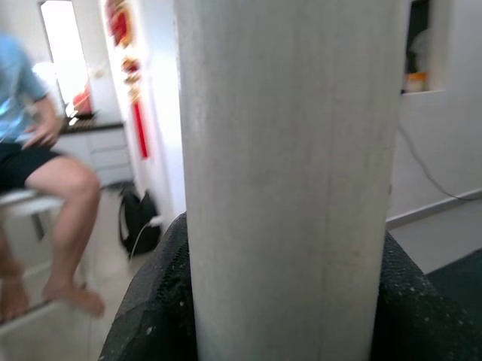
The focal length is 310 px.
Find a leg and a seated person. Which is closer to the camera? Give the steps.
Leg: at (290, 181), depth ≈ 5.1 cm
Seated person: at (38, 173), depth ≈ 94.7 cm
Depths: 5.1 < 94.7
Answer: leg
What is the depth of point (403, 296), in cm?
5.8
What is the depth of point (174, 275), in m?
0.06
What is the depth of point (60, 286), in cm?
101.4
